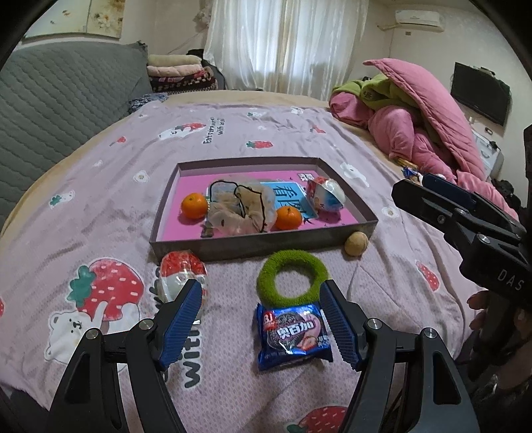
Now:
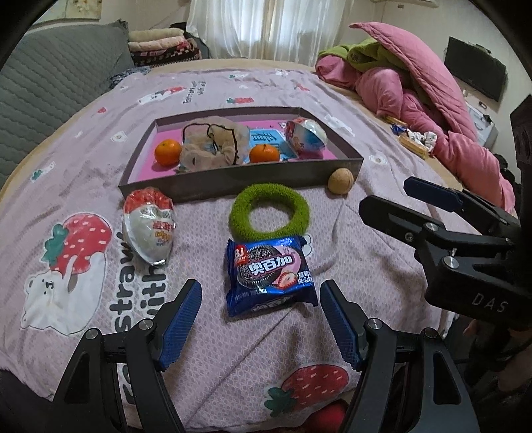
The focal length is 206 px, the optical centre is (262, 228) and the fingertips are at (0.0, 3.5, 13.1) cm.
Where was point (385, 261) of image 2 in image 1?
[391, 319]
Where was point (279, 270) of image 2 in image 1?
[302, 335]
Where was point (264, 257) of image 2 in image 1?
[289, 323]
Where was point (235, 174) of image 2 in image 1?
[261, 238]
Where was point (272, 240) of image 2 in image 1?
[297, 307]
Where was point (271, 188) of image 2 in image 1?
[295, 255]
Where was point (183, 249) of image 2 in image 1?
[214, 308]
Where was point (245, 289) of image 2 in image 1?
[274, 350]
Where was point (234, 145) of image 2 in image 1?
[262, 210]
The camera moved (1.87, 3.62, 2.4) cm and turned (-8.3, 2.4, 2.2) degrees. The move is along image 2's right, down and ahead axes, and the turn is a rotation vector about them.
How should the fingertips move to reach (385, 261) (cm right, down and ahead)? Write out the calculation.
Same point in image 1: (391, 319)
Lens distortion: too large to triangulate
Depth ≈ 18.2 cm
Right of the camera ≈ 12.5 cm
Down from the camera ≈ 3.4 cm
From the fingertips = (right, down, depth) − fingertips = (12.5, 3.4, 18.2) − (0.0, 3.5, 13.1) = (12.5, -0.1, 5.1) cm
Would the fingertips close on that exact spot? no
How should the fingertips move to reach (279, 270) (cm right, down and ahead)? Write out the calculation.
Same point in image 1: (302, 335)
Lens distortion: too large to triangulate
Depth ≈ 14.8 cm
Right of the camera = (x − centre x) × depth ÷ focal length = (279 − 262) × 14.8 ÷ 206 = 1.2 cm
Down from the camera = (y − centre y) × depth ÷ focal length = (270 − 228) × 14.8 ÷ 206 = 3.0 cm
From the fingertips = (right, down, depth) − fingertips = (1.2, 3.0, 14.8) − (0.0, 3.5, 13.1) = (1.2, -0.5, 1.7) cm
Would the fingertips close on that exact spot? no
